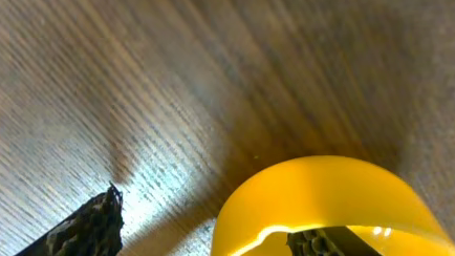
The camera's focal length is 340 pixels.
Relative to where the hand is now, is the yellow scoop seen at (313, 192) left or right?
right
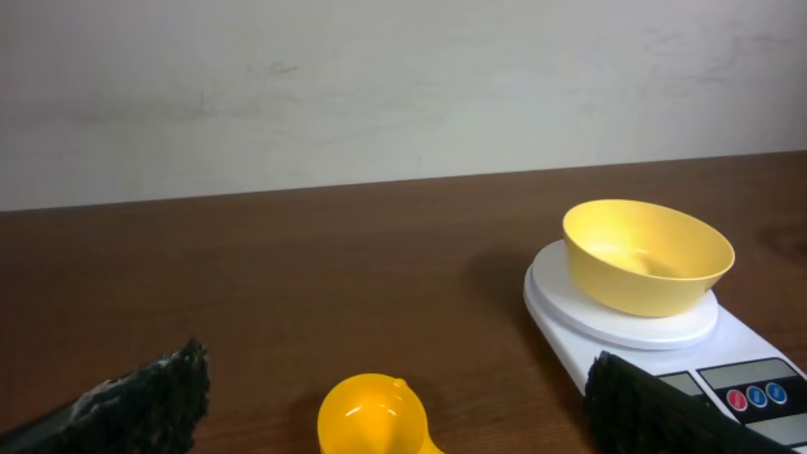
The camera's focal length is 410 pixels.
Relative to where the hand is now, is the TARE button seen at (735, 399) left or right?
right
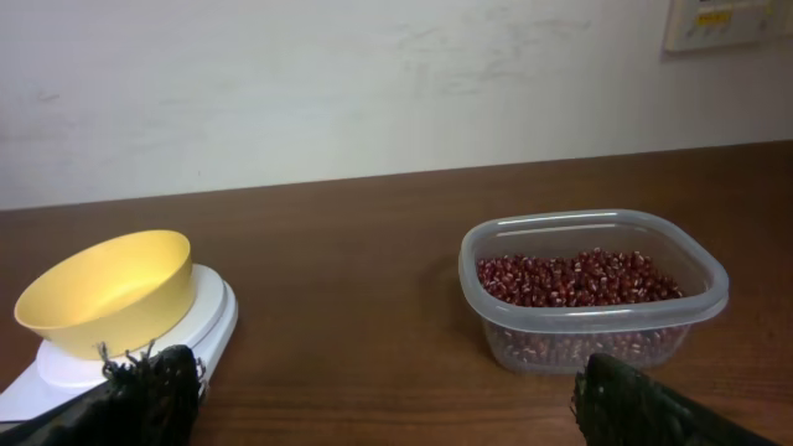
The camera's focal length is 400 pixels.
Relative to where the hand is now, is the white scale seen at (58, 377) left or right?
left
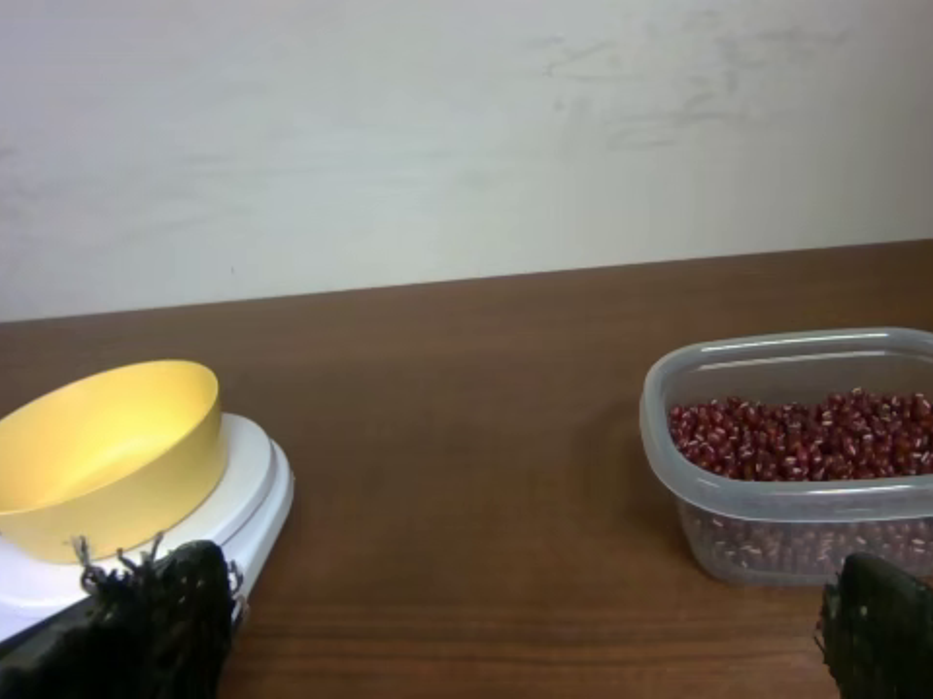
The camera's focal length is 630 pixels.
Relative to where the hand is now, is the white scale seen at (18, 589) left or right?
left
